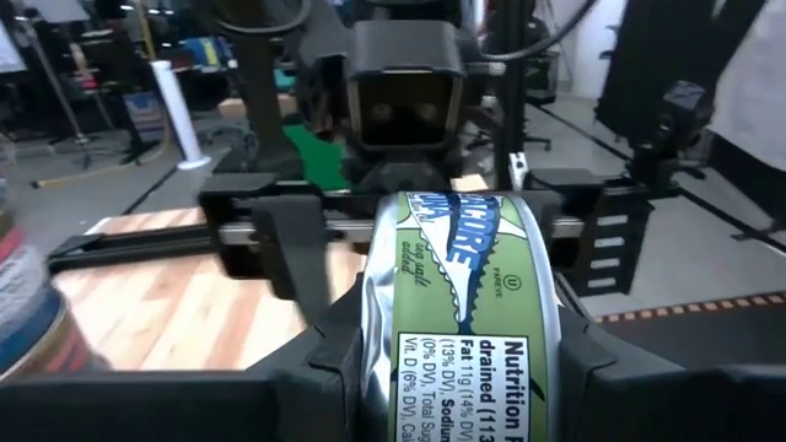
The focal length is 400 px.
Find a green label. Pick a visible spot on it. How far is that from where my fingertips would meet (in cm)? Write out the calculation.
Where the fingertips would meet: pixel (433, 294), depth ~ 11.0 cm
Green label: pixel (468, 351), depth ~ 6.8 cm
Forward = object depth - fingertip depth = 6.8 - 11.0 = -4.2 cm
Right of the fingertips ~ 0.2 cm
Down from the fingertips ~ 0.3 cm
Straight-line distance = sqrt(forward**2 + right**2 + down**2) = sqrt((-4.2)**2 + 0.2**2 + 0.3**2) = 4.2 cm
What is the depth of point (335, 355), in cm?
6.3
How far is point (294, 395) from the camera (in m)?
0.041
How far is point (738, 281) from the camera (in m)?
1.656
